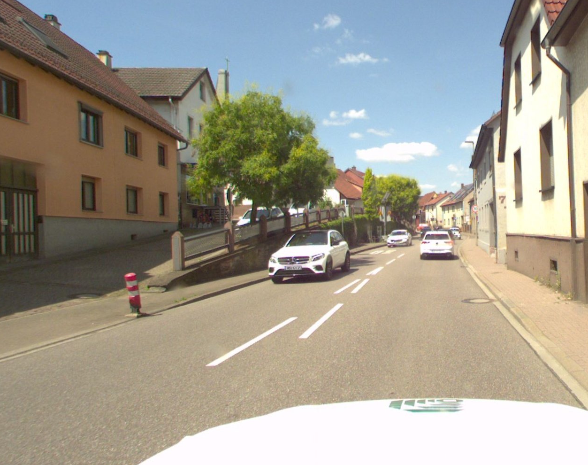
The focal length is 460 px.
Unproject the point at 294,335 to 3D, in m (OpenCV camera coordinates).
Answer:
(0.09, 1.49, 6.95)

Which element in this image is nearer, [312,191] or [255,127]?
[255,127]

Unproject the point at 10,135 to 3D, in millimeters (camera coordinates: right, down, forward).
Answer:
(-7898, -2818, 16226)

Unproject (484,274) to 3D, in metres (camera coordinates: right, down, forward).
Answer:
(6.25, 1.37, 13.94)

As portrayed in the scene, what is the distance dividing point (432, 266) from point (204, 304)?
1051cm

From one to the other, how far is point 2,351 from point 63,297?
4.90 meters

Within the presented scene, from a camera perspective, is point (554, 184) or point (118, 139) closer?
point (554, 184)

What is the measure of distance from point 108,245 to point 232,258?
656 centimetres

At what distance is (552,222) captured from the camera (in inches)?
355

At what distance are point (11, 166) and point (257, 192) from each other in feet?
24.0

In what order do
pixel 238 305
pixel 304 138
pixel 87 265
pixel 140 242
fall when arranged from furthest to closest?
pixel 140 242, pixel 304 138, pixel 87 265, pixel 238 305

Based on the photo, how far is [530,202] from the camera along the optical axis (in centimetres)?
1122

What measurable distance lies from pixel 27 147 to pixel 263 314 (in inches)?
452

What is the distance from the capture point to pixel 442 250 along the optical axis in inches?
840

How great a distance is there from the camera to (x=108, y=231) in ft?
70.1

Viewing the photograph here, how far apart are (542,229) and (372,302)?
4.54 m

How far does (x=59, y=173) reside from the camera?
18316 millimetres

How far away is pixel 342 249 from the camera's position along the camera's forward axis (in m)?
16.7

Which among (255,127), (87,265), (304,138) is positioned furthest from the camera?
(304,138)

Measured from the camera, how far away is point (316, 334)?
6.92 m

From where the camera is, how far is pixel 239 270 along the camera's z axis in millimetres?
17711

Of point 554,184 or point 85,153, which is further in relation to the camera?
point 85,153

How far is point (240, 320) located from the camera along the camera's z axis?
882 cm
